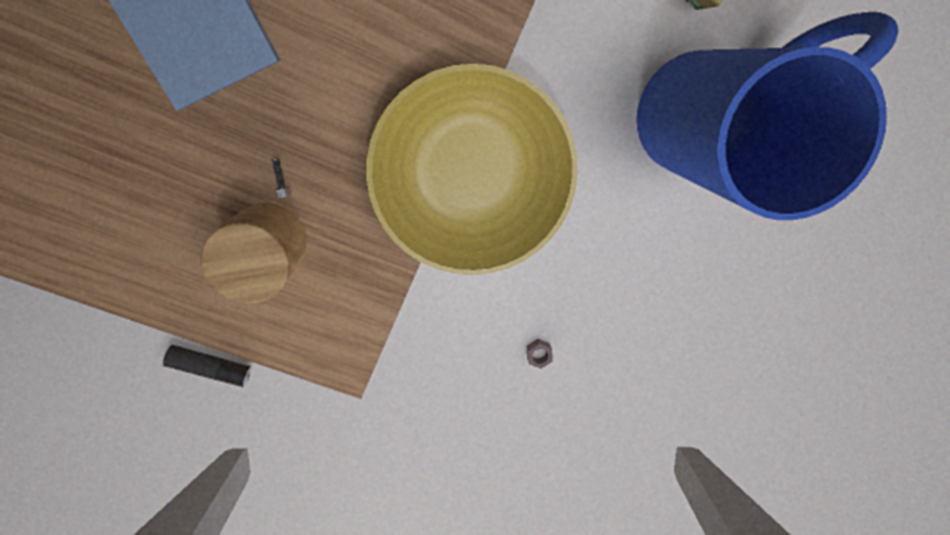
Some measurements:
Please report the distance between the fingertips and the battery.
31.7 centimeters.

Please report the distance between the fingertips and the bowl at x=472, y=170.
25.9 centimeters.

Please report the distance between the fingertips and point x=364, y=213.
26.8 centimeters.

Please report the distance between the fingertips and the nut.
29.5 centimeters.

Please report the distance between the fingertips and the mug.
29.1 centimeters.

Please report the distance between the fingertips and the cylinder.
24.2 centimeters.

